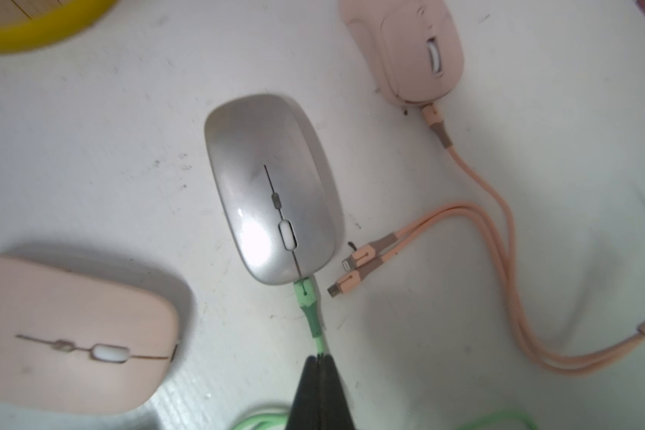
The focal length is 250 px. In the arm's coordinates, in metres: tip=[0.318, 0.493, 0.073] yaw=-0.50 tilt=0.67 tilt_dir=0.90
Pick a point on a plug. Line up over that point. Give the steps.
Plug: pixel (306, 295)
Going straight down, the gripper lands at: (307, 335)
Gap right in the picture ≈ -0.002 m
Gap up in the picture ≈ 0.022 m
Picture right, in the arm's axes = (cos(yaw), sin(yaw)) = (cos(-0.50), sin(-0.50)) = (0.878, -0.479)
Picture up, in the arm's axes = (-sin(yaw), cos(yaw)) = (0.479, 0.878)
Move = gap right * picture right + gap up * picture up = -0.002 * (0.878, -0.479) + 0.022 * (0.479, 0.878) = (0.009, 0.020) m
Target = tip + move = (0.318, 0.493) + (0.009, 0.020) = (0.327, 0.513) m
Distance to move = sqrt(0.009^2 + 0.020^2) = 0.022 m
Lined up already (within 0.02 m)? 0.022 >= 0.02, so no
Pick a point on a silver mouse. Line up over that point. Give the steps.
Silver mouse: pixel (273, 188)
Going straight down, the gripper lands at: (307, 335)
Gap right in the picture ≈ -0.022 m
Gap up in the picture ≈ 0.077 m
Picture right, in the arm's axes = (cos(yaw), sin(yaw)) = (cos(-0.50), sin(-0.50)) = (0.878, -0.479)
Picture up, in the arm's axes = (-sin(yaw), cos(yaw)) = (0.479, 0.878)
Move = gap right * picture right + gap up * picture up = -0.022 * (0.878, -0.479) + 0.077 * (0.479, 0.878) = (0.018, 0.078) m
Target = tip + move = (0.318, 0.493) + (0.018, 0.078) = (0.336, 0.571) m
Distance to move = sqrt(0.018^2 + 0.078^2) = 0.080 m
Lined up already (within 0.02 m)? 0.080 >= 0.02, so no
